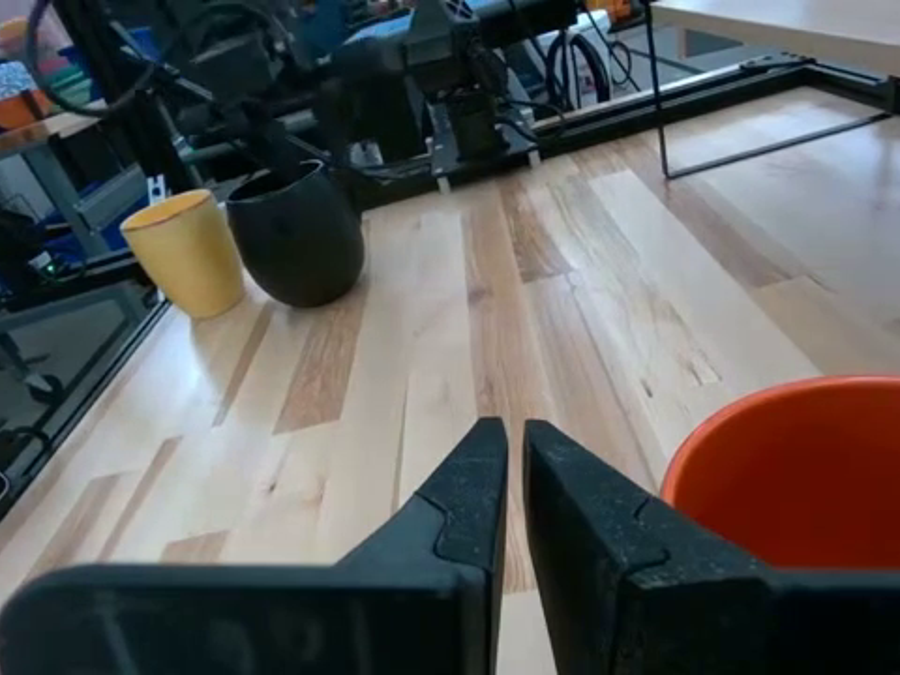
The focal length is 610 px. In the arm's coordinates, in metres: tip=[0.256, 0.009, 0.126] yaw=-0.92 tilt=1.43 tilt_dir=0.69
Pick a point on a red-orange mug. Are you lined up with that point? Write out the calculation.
Red-orange mug: at (865, 467)
Going straight down, the gripper lands: below the picture
Offset right in the picture ≈ 0.072 m
Offset up in the picture ≈ 0.018 m
Picture right, in the arm's axes = (cos(yaw), sin(yaw)) = (cos(-0.92), sin(-0.92)) = (0.606, -0.796)
Picture up, in the arm's axes = (-sin(yaw), cos(yaw)) = (0.796, 0.606)
Move = offset right * picture right + offset up * picture up = 0.072 * (0.606, -0.796) + 0.018 * (0.796, 0.606) = (0.058, -0.046) m
Goal = tip + move = (0.256, 0.009) + (0.058, -0.046) = (0.314, -0.037) m
Length of the move = sqrt(0.058^2 + (-0.046)^2) = 0.074 m
Lined up (within 0.02 m)? 0.074 >= 0.02, so no
